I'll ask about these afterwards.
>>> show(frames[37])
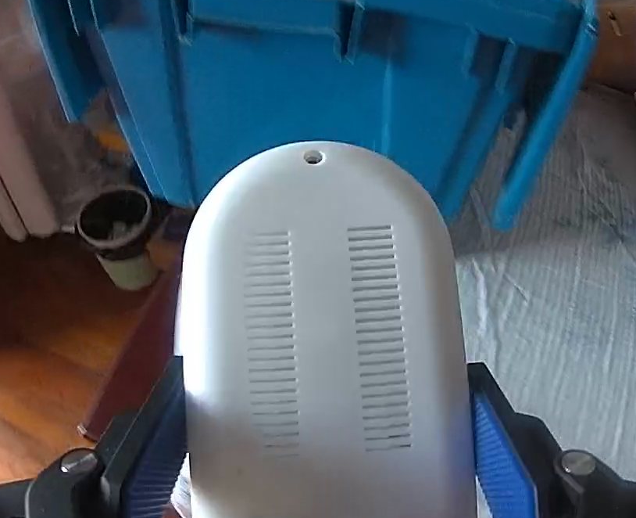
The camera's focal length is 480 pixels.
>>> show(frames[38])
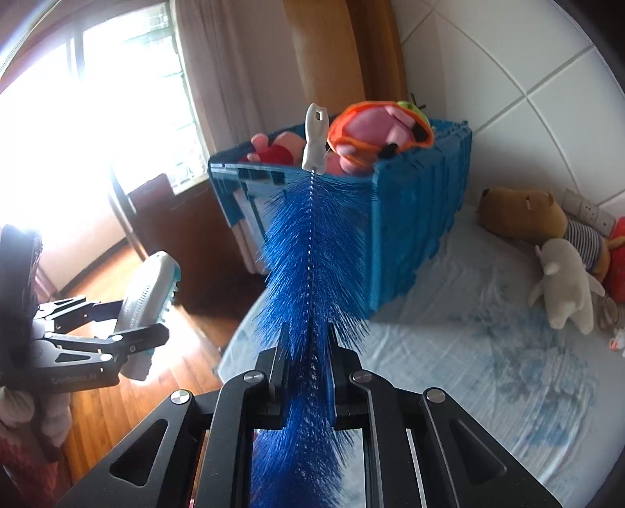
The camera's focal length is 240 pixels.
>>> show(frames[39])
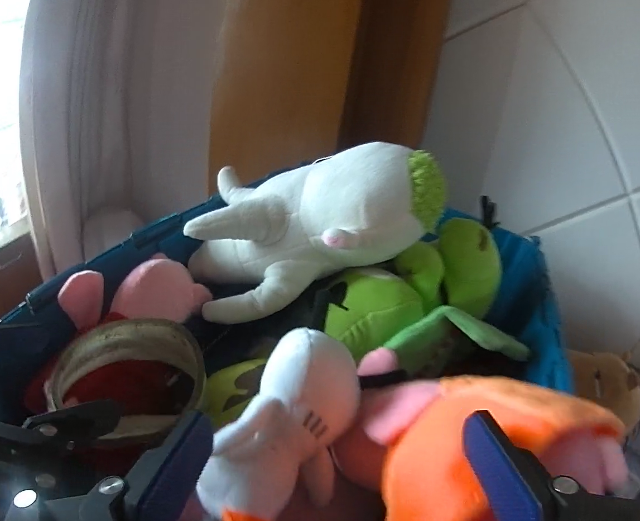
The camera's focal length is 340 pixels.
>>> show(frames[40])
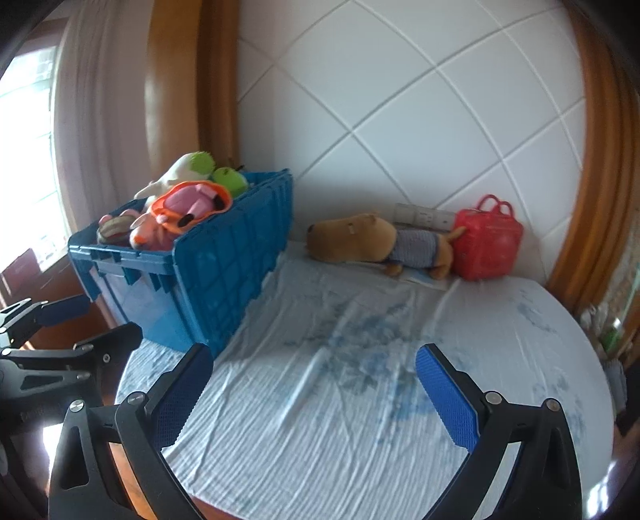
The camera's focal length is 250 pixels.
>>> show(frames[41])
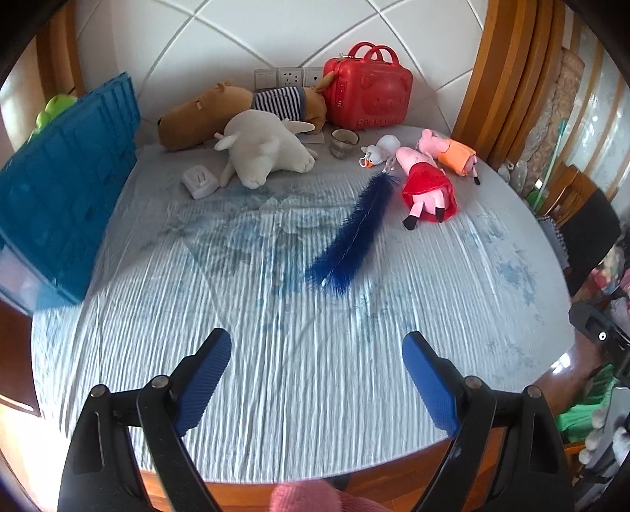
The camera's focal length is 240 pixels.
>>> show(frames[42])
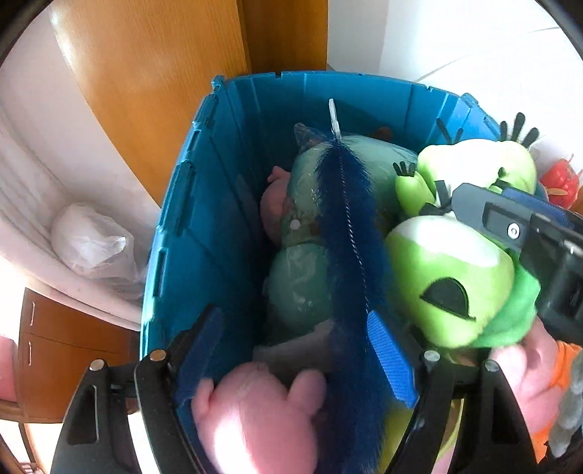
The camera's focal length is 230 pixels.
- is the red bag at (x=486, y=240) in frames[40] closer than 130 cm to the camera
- Yep
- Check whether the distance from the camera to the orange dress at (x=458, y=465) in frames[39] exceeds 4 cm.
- Yep
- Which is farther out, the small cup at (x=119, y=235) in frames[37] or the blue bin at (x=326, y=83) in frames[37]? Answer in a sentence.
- Comparing how far the small cup at (x=119, y=235) in frames[37] and the blue bin at (x=326, y=83) in frames[37] are from the camera, the farther is the small cup.
